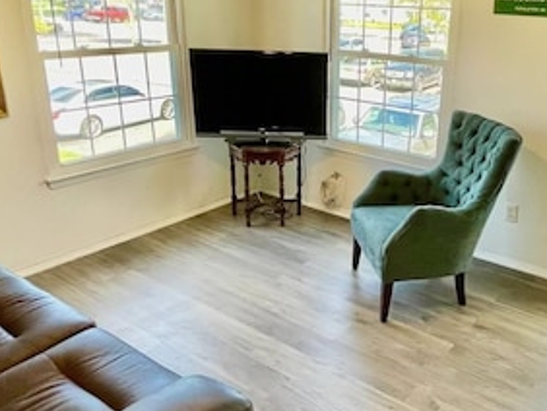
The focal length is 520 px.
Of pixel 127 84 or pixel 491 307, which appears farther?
pixel 127 84

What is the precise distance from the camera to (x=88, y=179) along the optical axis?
11.5 ft

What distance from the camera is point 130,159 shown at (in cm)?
366

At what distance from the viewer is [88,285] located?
320cm

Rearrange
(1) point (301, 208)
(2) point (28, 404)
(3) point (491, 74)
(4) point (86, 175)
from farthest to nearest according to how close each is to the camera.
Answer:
(1) point (301, 208) → (4) point (86, 175) → (3) point (491, 74) → (2) point (28, 404)

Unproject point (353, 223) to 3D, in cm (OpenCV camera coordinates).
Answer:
(49, 11, 300)

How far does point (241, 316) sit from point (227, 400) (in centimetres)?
138

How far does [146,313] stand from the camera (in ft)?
9.52

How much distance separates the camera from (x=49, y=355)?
1.89 metres

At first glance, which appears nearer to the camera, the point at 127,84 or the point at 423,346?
the point at 423,346

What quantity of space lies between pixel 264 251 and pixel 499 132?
169 cm

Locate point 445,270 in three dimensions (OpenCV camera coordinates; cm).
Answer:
(93, 35, 267)

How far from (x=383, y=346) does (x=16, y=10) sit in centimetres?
256

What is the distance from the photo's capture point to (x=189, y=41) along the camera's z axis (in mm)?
3762

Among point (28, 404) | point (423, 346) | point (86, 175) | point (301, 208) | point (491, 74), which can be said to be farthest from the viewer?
point (301, 208)

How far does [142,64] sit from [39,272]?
1433 mm

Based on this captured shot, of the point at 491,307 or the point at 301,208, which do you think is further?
the point at 301,208

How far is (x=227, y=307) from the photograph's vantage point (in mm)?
2912

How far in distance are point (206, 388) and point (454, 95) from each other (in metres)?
2.45

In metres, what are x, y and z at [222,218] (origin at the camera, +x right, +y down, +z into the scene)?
(-0.35, 0.10, 4.10)

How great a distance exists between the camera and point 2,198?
3.20 meters

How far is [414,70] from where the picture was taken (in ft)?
11.1

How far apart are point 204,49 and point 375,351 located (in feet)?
7.77
